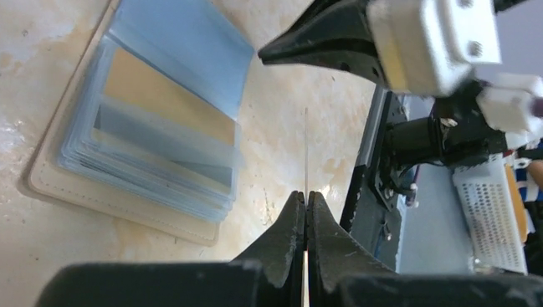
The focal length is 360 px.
pixel (167, 89) depth from viewpoint: 8 inches
distance from the open card holder at (146, 127) to pixel (279, 164): 5 inches
depth gap pixel (279, 110) vs pixel (152, 12): 4 inches
camera proximity pixel (279, 164) vs the open card holder at (146, 127): the open card holder at (146, 127)
viewer distance to pixel (192, 143): 8 inches
pixel (258, 166) distance from viewpoint: 11 inches
pixel (522, 259) camera depth: 31 inches
Euclidean pixel (522, 259)–pixel (279, 110): 32 inches
